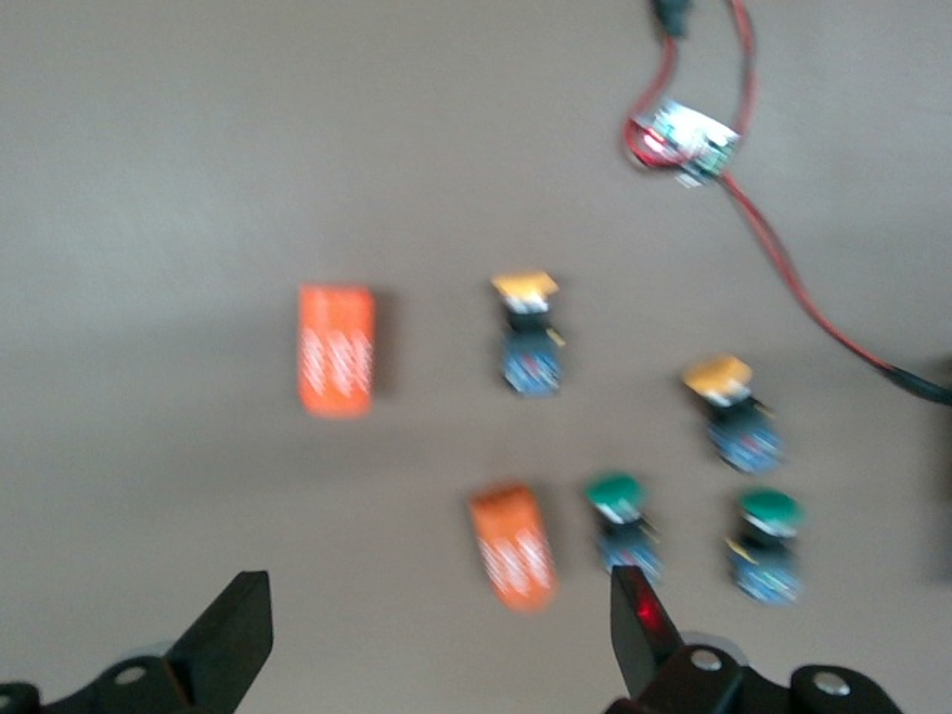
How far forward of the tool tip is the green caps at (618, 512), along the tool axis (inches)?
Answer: 9.5 inches.
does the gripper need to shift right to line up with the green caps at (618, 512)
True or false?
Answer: True.
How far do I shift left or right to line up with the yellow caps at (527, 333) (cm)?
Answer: Right 4.1 centimeters.
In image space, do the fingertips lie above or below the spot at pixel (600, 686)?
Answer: Above.
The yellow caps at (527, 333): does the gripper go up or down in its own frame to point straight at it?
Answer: Up.
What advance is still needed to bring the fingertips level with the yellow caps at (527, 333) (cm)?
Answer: 23.3 centimeters.
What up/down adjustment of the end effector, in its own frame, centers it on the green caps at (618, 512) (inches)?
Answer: Down 2.6 inches.
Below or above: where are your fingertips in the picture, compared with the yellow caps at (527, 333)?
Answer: Below.
